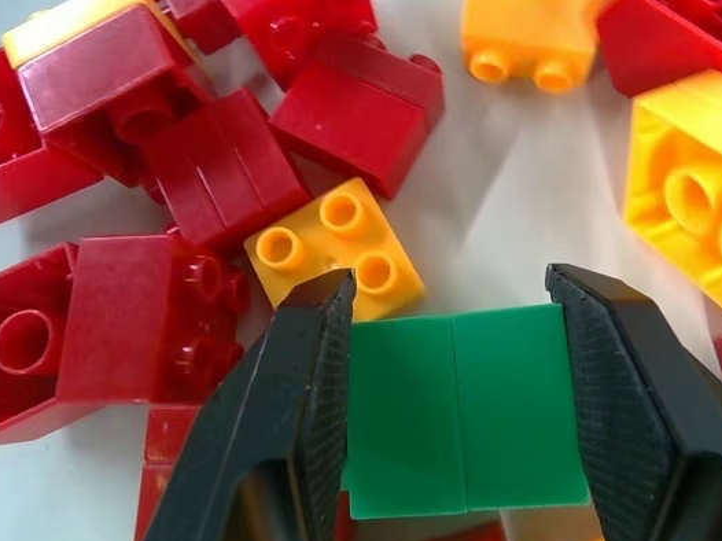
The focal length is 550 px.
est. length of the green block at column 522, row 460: 3.1 cm
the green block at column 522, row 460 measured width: 1.8 cm
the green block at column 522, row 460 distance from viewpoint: 8.6 cm
